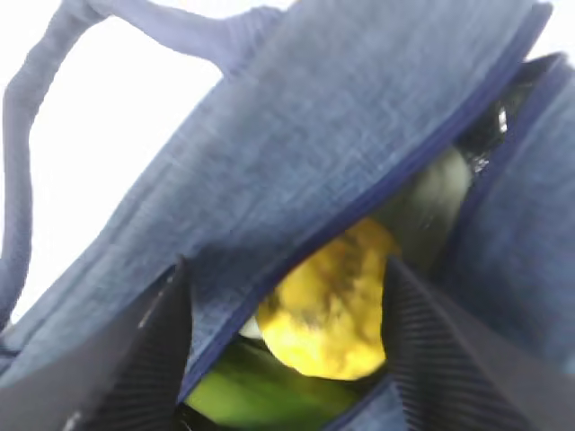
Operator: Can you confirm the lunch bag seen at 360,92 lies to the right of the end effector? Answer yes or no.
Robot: Yes
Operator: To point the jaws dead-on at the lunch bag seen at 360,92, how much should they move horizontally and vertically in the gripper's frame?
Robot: You'd move 1.9 centimeters right and 5.2 centimeters up.
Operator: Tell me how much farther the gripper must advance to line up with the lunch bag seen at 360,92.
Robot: I'd say 1.0 centimeters.
